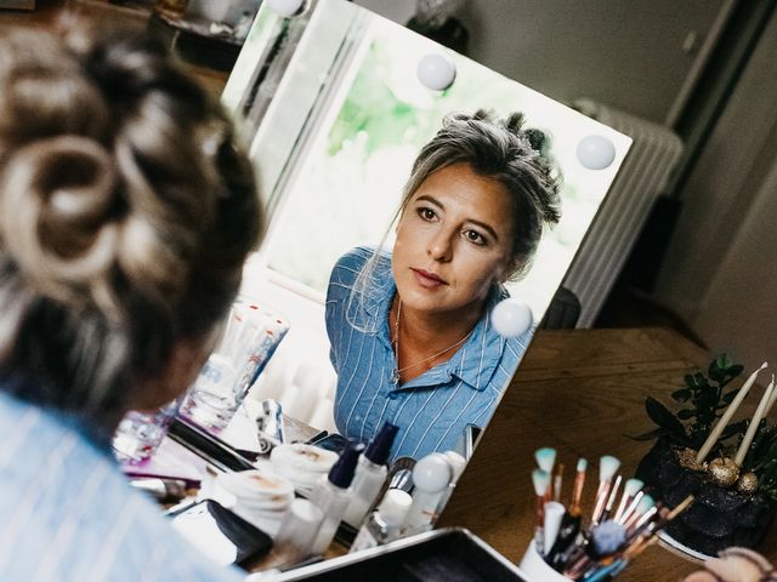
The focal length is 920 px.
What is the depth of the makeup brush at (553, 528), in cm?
87.6
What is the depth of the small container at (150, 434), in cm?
94.2
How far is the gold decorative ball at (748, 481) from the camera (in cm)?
119.9
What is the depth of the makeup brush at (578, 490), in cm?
88.0
